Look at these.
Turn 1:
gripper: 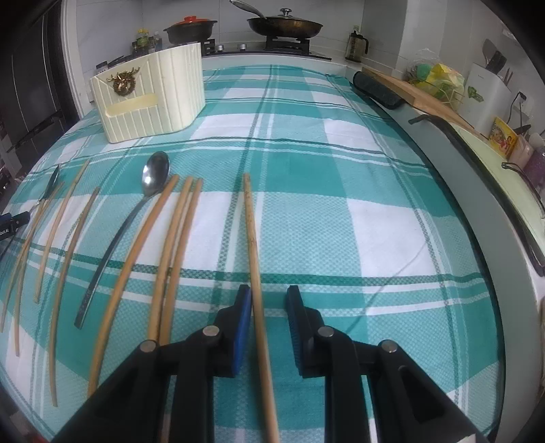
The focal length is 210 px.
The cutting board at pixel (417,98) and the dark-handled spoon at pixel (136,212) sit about 16.4 in from each other.
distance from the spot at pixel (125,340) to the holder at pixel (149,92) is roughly 10.7 in
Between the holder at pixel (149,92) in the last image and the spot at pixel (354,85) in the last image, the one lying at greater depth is the spot at pixel (354,85) in the last image.
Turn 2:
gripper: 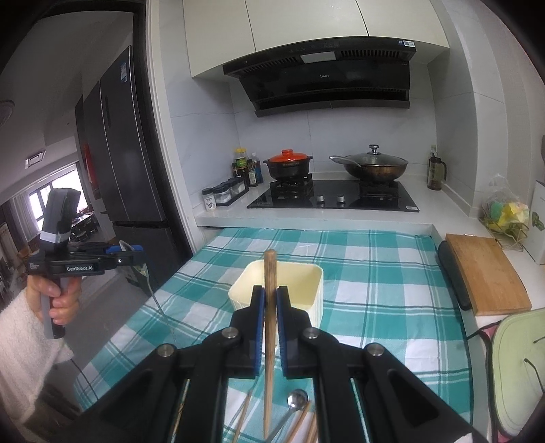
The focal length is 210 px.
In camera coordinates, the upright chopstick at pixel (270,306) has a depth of 4.7 in.
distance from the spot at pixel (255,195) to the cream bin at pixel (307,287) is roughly 30.2 in
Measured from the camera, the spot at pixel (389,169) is 27.9 in away.
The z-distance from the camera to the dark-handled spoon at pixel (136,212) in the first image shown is 6.3 in.
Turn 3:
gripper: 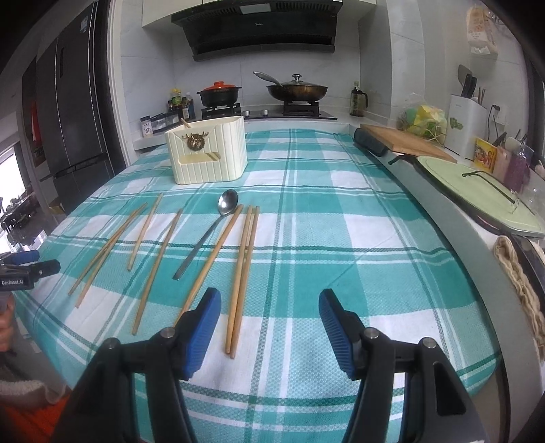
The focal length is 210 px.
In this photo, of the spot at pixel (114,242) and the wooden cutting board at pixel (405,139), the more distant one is the wooden cutting board at pixel (405,139).
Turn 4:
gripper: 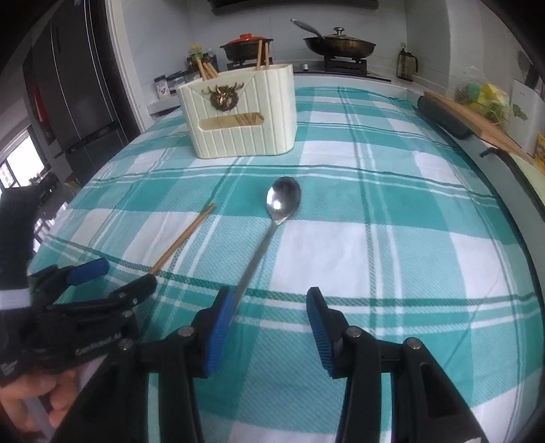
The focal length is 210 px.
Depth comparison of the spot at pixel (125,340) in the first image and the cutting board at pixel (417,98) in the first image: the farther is the cutting board at pixel (417,98) in the first image.
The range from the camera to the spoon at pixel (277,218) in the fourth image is 7.7 in.
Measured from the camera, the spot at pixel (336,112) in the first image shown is 11.8 in away.
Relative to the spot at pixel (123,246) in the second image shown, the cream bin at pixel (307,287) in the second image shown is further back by 9.2 in.
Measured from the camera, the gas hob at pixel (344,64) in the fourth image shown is 23.8 in away.
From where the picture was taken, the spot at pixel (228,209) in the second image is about 38.3 in away.
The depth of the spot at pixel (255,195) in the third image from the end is 43.7 in.
